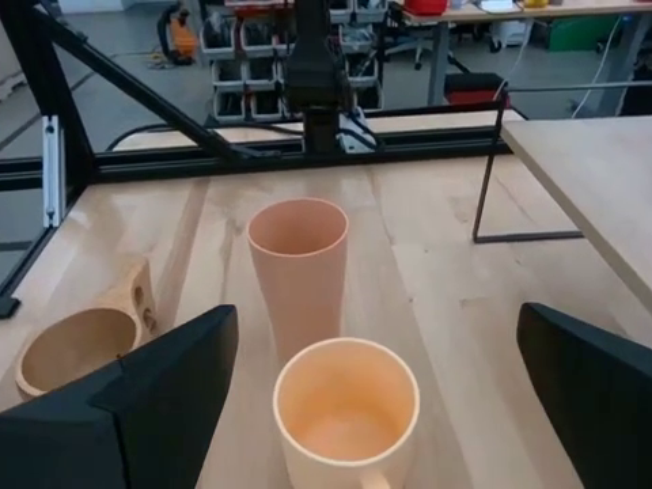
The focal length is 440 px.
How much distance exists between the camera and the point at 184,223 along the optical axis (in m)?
0.573

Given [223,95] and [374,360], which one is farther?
[223,95]

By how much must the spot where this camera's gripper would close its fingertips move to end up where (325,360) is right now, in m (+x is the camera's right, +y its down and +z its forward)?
(-0.013, 0.058, 0.182)

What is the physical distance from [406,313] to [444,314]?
1.45 inches

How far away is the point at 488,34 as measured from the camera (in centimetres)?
387.6

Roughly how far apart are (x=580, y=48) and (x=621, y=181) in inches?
161.82

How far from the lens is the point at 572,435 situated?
84mm

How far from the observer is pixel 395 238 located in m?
0.529

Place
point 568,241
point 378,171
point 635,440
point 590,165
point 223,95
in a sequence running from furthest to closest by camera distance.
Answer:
point 223,95 → point 378,171 → point 568,241 → point 590,165 → point 635,440

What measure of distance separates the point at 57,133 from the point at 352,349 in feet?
1.752

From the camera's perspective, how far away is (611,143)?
0.386 metres

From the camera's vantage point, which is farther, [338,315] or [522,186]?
[522,186]

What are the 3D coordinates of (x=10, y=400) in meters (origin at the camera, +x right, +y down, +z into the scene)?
(-0.264, 0.130, 0.367)

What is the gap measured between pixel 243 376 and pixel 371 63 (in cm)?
213.4

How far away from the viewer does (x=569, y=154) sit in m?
0.372

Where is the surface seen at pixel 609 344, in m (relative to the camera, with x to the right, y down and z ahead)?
(0.052, 0.018, 0.078)

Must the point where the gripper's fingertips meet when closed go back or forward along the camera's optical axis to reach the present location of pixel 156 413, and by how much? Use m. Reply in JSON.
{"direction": "back", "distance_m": 0.040}

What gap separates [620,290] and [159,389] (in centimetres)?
50.0

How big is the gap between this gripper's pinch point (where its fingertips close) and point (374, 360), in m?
0.188

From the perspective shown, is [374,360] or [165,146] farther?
[165,146]

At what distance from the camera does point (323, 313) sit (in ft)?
1.147

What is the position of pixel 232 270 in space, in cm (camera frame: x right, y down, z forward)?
(-10.3, 3.0, 49.1)

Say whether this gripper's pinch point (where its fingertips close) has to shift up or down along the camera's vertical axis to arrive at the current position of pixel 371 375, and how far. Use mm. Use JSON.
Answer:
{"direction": "down", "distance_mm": 69}

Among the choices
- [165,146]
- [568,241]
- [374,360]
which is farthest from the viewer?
[165,146]

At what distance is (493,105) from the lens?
86.5cm

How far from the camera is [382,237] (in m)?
0.532

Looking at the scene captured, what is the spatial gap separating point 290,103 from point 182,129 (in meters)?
0.158
